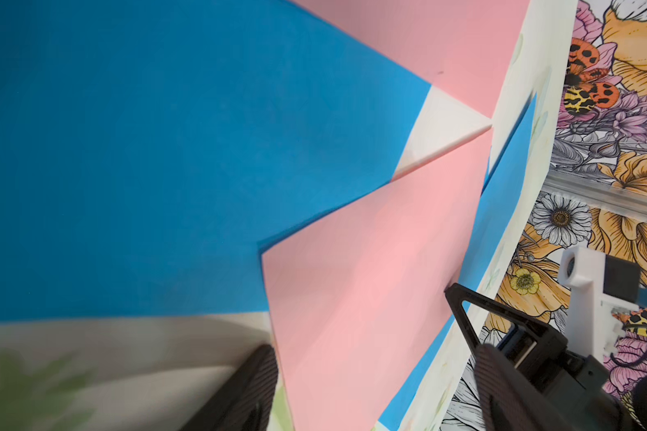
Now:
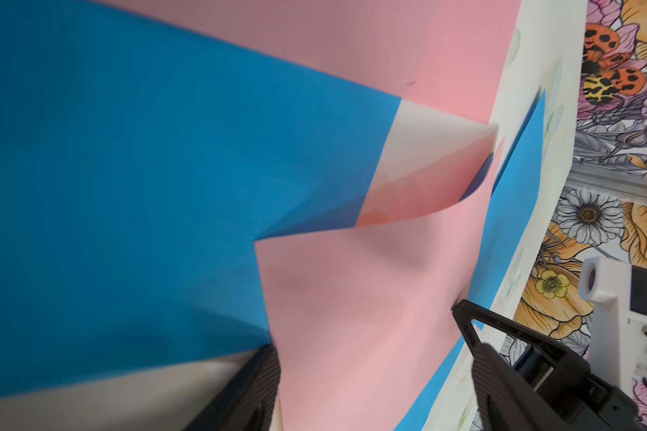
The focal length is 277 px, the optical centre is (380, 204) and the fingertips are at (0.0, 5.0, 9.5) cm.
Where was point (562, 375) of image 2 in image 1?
[544, 348]
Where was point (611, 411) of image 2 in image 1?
[586, 376]
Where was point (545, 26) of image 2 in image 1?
[541, 34]
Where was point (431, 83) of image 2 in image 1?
[454, 73]
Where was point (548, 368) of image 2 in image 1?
[531, 343]
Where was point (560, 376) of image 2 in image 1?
[542, 349]
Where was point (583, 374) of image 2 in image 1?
[561, 348]
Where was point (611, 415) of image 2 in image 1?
[586, 379]
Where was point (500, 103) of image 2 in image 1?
[502, 99]
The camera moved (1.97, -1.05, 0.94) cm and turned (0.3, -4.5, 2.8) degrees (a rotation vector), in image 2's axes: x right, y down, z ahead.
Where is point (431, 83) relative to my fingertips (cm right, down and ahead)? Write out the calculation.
Match in image 1: (454, 73)
Lens distortion: small
Without the rotation = (454, 73) rotated by (-0.3, 4.5, -2.8) degrees = (471, 68)
Shift in x = 471 − 431 = 40 px
Pixels from centre = 471 − 380 = 91 px
Depth = (focal length × move right − pixels from centre × move ahead) ÷ shift = (277 × 1.97 − 91 × 0.94) ÷ 40 = (545.69 − 85.54) ÷ 40 = 460.15 ÷ 40 = 11.5 cm
Right of the camera ≈ 2.1 cm
Down from the camera ≈ -4.7 cm
Offset = (right, down, depth) − fingertips = (2.1, -4.7, 11.5) − (0.0, 5.0, 9.5) = (2.1, -9.7, 2.0) cm
Between the fingers? no
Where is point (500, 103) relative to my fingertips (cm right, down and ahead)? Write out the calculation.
Match in image 1: (502, 99)
Lens distortion: small
Without the rotation = (502, 99) rotated by (-0.3, 4.5, -2.8) degrees = (523, 90)
Shift in x = 523 − 500 = 23 px
Pixels from centre = 523 − 380 = 143 px
Depth = (focal length × move right − pixels from centre × move ahead) ÷ shift = (277 × 1.97 − 143 × 0.94) ÷ 23 = (545.69 − 134.42) ÷ 23 = 411.27 ÷ 23 = 17.9 cm
Right of the camera ≈ 7.8 cm
Down from the camera ≈ -6.1 cm
Offset = (right, down, depth) − fingertips = (7.8, -6.1, 17.9) − (0.0, 5.0, 9.5) = (7.8, -11.1, 8.4) cm
Between the fingers? no
